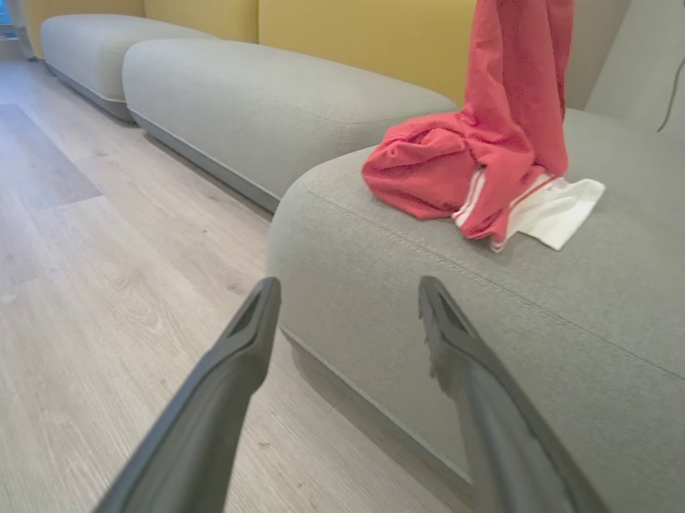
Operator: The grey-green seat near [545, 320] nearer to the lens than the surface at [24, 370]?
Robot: yes
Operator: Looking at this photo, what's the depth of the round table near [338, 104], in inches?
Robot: I can't answer that: there isn't a round table in the photo.
